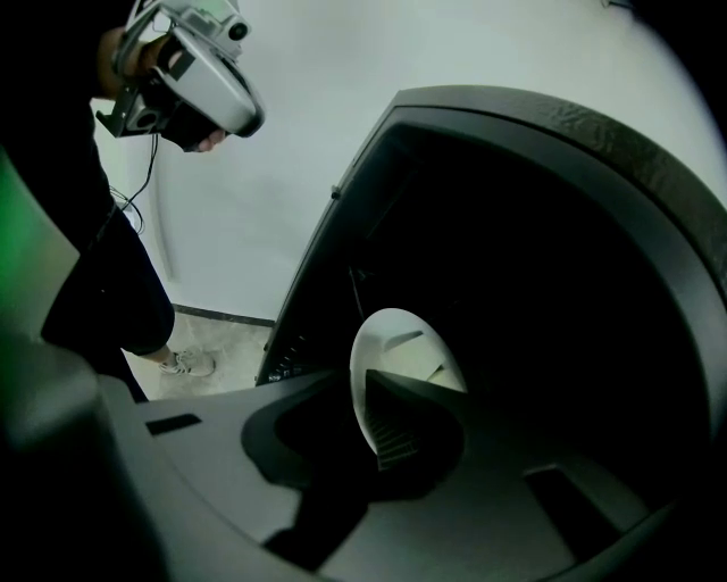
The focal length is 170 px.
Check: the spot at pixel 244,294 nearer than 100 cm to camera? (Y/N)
Y.
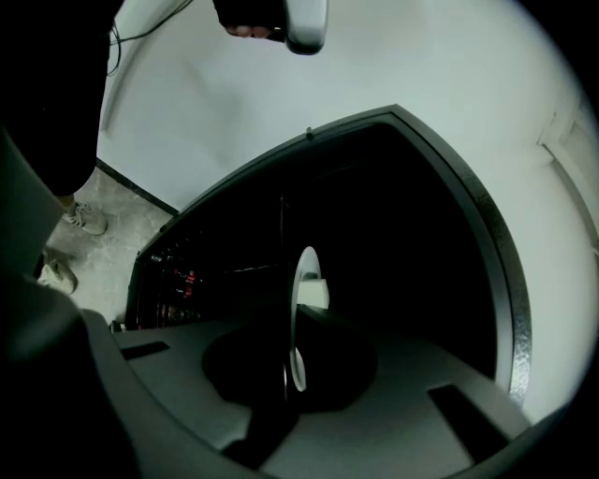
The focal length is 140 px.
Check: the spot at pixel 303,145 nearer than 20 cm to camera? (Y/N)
Y.
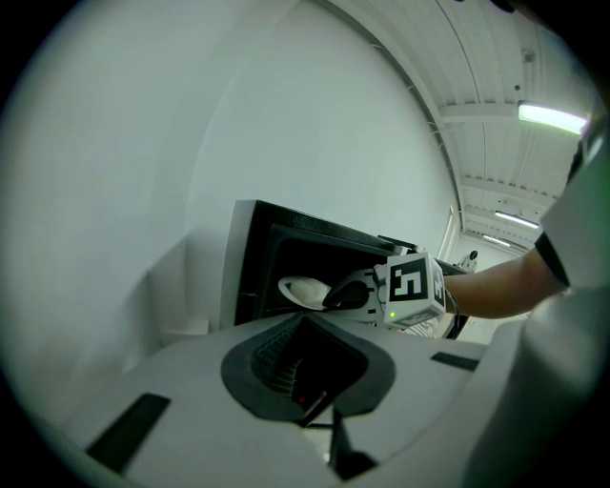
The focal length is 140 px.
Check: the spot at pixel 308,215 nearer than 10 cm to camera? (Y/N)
N.
